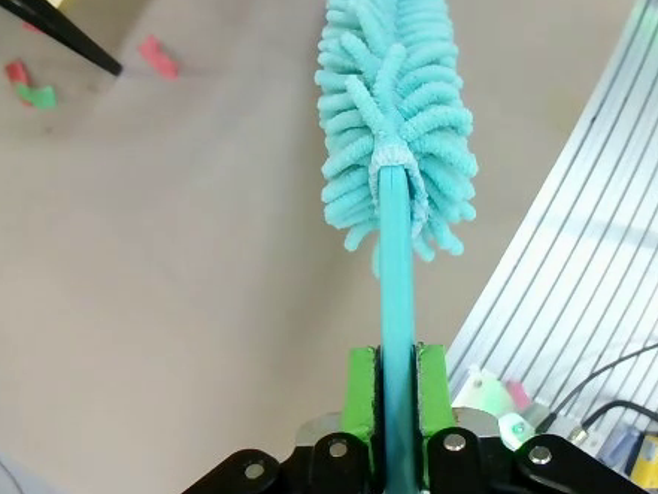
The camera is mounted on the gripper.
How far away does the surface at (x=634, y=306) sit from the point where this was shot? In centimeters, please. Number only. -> 65.2
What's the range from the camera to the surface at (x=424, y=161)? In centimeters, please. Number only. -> 18.0
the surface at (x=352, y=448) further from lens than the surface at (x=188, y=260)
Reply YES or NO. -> NO
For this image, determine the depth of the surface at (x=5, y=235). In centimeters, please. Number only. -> 46.0
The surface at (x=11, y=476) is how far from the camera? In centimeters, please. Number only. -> 133.9
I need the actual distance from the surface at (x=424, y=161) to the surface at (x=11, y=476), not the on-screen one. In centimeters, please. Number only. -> 169.2
